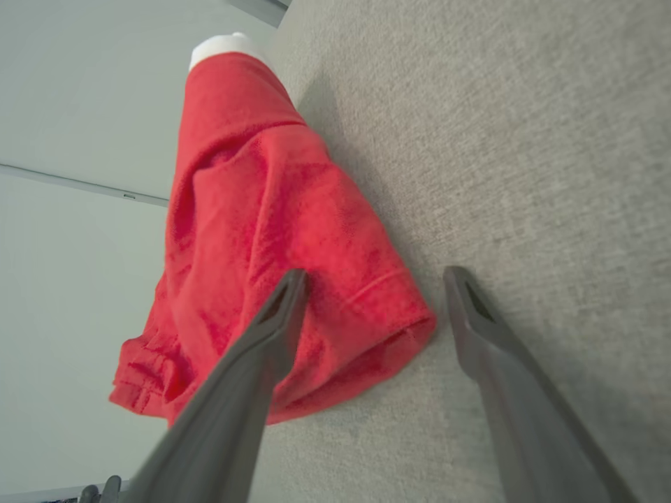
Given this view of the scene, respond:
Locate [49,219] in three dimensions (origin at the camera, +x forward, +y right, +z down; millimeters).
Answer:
(879, -698, -78)

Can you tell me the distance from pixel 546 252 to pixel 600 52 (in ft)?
0.15

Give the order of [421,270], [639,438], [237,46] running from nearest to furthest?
[639,438], [421,270], [237,46]

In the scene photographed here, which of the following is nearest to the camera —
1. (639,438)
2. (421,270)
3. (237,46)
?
(639,438)

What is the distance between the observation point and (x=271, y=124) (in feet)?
0.43

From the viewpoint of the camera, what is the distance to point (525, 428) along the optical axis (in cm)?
6.0

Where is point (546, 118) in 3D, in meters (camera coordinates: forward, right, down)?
(0.077, 0.050, -0.032)

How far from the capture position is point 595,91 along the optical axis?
68mm

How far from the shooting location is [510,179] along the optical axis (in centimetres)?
8.4

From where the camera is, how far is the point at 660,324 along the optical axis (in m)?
0.06

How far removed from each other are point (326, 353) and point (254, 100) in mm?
97

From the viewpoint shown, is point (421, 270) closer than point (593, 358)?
No

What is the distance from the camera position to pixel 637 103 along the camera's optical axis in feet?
0.20

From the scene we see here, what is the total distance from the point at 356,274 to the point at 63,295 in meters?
1.05

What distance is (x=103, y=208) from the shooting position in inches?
36.34

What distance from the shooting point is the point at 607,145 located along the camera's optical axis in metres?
0.07

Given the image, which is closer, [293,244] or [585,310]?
[585,310]

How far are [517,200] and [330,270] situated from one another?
0.189 ft

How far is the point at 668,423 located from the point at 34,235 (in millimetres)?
1128

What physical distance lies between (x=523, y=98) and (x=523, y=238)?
0.116 ft

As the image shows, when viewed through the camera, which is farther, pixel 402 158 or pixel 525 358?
pixel 402 158

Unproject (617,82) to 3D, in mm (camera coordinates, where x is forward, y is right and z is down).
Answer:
(65, 58, -35)

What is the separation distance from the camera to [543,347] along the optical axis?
77 millimetres
